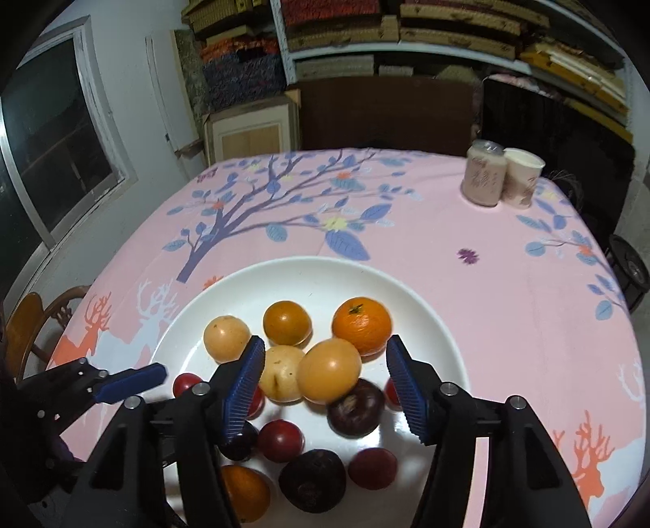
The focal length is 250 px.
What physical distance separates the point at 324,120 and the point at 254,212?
38.07 inches

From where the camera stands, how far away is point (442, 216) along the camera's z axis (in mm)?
312

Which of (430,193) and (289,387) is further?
(430,193)

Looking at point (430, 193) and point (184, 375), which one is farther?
point (430, 193)

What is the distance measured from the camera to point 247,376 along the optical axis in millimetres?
91

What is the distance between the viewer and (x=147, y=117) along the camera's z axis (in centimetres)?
88.4

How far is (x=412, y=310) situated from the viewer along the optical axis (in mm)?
189

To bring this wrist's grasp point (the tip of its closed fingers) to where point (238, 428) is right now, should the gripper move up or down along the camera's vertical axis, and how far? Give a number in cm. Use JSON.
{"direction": "down", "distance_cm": 1.8}

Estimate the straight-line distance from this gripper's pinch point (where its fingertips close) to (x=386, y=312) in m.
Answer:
0.067

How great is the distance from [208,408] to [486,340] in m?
0.220

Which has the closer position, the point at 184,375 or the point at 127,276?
the point at 184,375

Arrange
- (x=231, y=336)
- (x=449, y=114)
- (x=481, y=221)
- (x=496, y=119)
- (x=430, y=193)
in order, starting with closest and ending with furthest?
(x=231, y=336) → (x=481, y=221) → (x=430, y=193) → (x=496, y=119) → (x=449, y=114)

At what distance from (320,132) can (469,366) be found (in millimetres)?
1237

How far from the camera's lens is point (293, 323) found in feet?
0.610

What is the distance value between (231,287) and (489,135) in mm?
1146

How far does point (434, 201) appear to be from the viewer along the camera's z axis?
339mm

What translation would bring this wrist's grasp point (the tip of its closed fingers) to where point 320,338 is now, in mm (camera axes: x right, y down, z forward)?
(-6, 16, 80)

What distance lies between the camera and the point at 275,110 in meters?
1.051

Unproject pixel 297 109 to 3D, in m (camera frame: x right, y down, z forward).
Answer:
(-0.145, -0.826, 1.033)

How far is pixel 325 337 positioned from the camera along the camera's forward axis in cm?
21.0

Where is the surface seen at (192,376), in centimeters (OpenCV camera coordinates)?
(-10.9, 8.1, 17.0)

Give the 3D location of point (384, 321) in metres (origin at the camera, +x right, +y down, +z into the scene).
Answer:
(0.042, 0.032, 0.175)

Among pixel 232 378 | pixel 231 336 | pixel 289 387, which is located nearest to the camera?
pixel 232 378

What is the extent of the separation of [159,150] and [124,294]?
1246 millimetres

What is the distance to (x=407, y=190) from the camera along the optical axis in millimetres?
363

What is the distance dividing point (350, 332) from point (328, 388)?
4.6cm

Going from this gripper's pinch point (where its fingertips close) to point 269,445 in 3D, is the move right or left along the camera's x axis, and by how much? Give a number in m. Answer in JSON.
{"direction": "left", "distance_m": 0.038}
